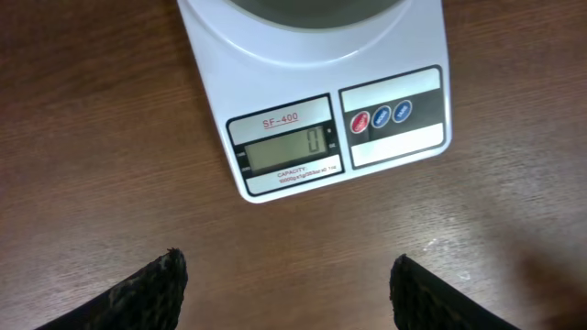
the white scale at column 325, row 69 separation from fingertips: 12.8 cm
